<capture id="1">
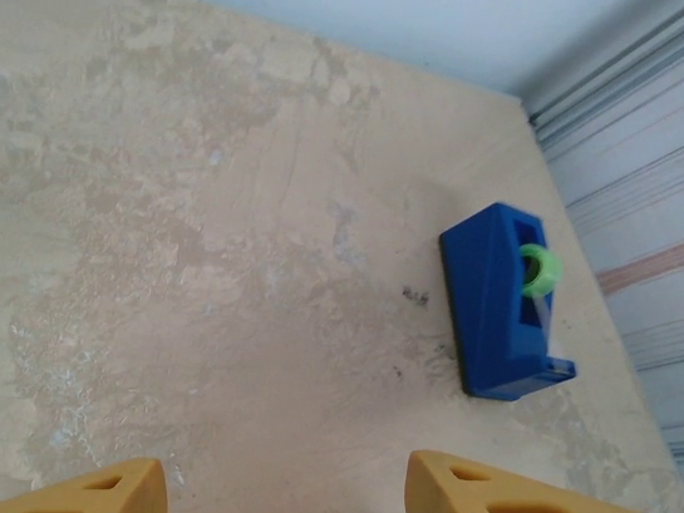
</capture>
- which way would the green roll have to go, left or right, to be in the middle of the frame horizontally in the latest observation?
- Left
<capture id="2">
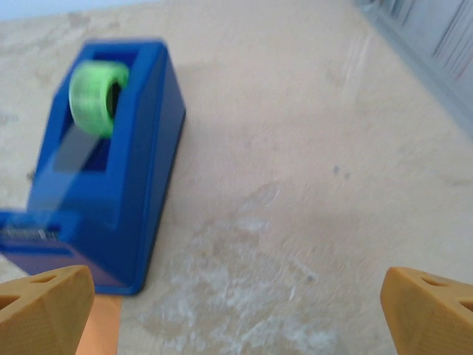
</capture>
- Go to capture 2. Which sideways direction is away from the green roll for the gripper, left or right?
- Right
